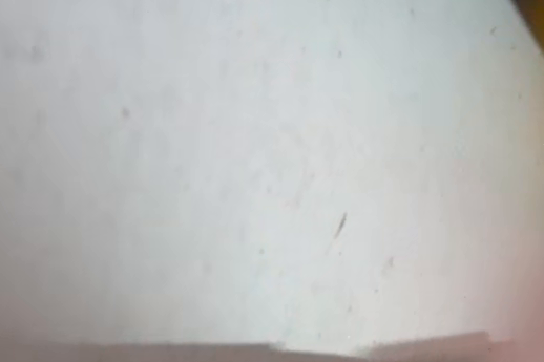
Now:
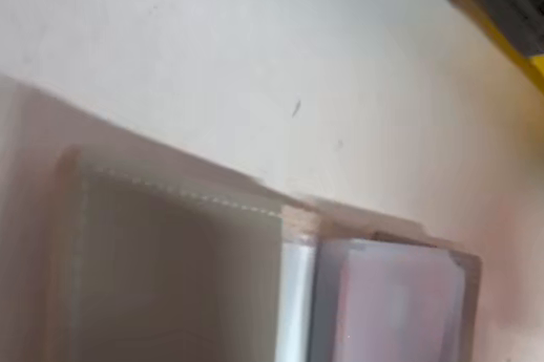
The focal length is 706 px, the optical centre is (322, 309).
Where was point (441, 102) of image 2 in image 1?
[510, 179]
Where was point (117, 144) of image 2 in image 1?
[49, 356]
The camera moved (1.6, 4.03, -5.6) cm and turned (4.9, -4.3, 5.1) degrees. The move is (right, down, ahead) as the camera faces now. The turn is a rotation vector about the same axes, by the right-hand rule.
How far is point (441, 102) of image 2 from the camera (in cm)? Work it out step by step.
Same point in image 1: (510, 179)
Lens distortion: small, but non-square pixels can throw off triangulation
Depth by eye ≈ 21.2 cm
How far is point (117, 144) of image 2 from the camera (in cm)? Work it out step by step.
Same point in image 1: (49, 356)
Lens distortion: small, but non-square pixels can throw off triangulation
Depth by eye ≈ 12.7 cm
